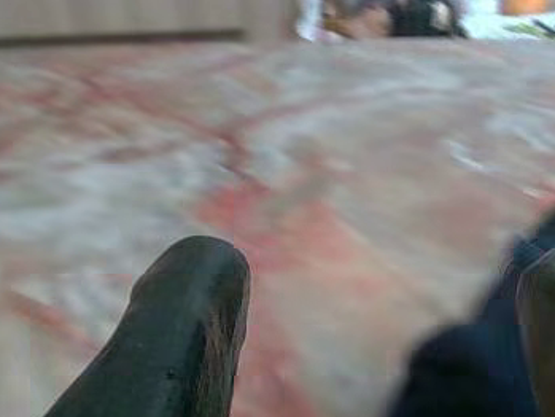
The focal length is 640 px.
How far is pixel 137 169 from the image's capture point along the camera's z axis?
467mm

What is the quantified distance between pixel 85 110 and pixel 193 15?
0.37 meters

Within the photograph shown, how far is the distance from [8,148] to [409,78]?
0.35 m

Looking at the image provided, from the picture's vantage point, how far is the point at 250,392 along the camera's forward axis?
254mm

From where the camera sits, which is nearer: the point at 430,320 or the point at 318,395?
the point at 318,395

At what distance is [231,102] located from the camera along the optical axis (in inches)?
22.83

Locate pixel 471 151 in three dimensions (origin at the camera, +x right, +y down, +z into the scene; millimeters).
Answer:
(137, -39, 443)

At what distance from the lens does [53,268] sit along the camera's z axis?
356 mm

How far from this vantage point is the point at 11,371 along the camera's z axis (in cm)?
28.2

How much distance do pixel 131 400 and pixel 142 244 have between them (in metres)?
0.31

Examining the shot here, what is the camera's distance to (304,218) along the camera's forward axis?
14.84 inches

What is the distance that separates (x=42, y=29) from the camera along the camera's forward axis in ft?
3.13

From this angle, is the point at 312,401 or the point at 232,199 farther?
the point at 232,199

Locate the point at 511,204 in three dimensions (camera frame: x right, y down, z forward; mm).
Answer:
(140, -2, 371)

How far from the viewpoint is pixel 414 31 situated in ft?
4.12

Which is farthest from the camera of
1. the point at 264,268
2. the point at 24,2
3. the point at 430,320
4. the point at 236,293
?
the point at 24,2

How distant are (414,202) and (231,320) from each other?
304 millimetres

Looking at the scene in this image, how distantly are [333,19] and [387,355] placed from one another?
112.3 cm

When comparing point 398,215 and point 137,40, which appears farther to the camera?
point 137,40

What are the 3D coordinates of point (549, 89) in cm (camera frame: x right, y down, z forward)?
(24.0, -10.4, 55.1)

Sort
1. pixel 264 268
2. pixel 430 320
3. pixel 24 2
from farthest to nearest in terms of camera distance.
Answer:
pixel 24 2, pixel 264 268, pixel 430 320

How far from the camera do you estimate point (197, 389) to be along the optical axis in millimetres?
68

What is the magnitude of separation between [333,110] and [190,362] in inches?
19.15
